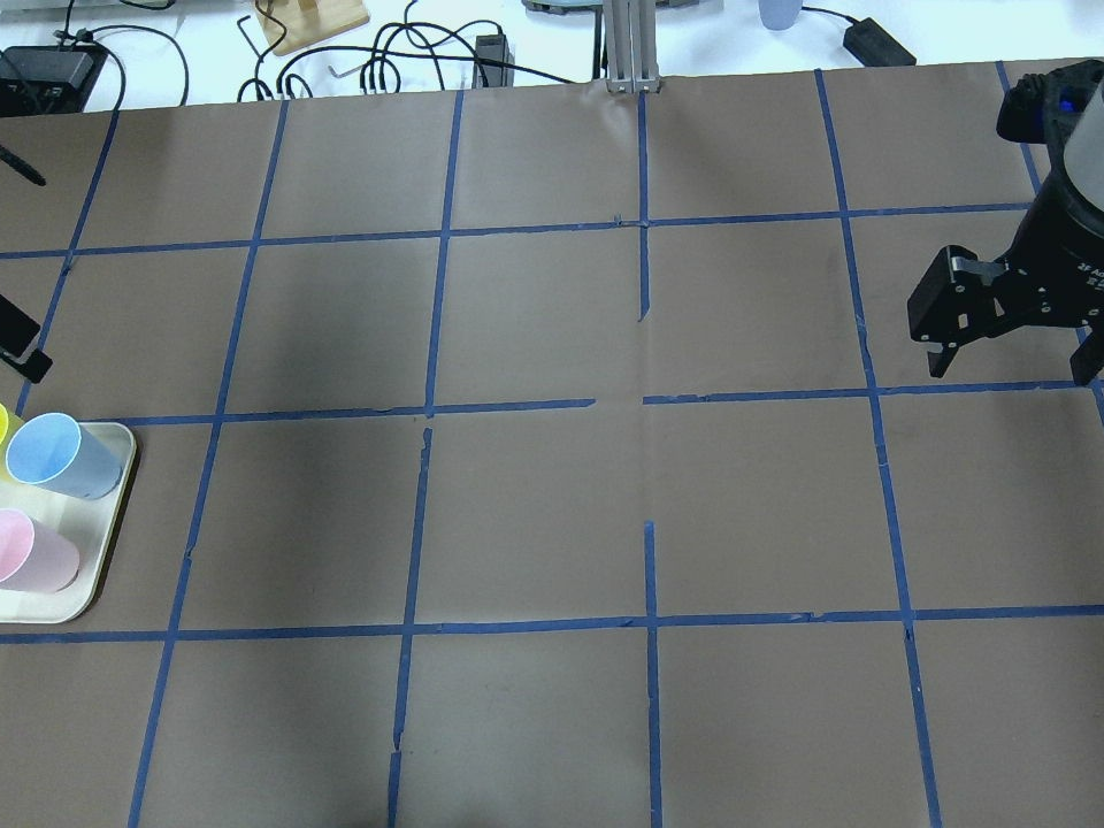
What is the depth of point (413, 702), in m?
0.77
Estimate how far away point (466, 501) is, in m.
0.85
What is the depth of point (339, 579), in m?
0.83
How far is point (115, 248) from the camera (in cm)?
101.0
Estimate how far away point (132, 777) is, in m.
0.75
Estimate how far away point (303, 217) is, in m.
1.02
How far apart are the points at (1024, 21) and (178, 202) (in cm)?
122.1
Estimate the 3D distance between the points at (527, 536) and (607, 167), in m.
0.49
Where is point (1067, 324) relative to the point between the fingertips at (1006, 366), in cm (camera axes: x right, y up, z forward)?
0.5, 2.0, -6.4
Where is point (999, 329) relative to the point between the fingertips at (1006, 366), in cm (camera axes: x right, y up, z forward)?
-3.3, 1.8, -6.2
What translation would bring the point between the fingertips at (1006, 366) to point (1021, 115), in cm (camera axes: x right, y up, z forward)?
-3.7, 12.9, -9.7
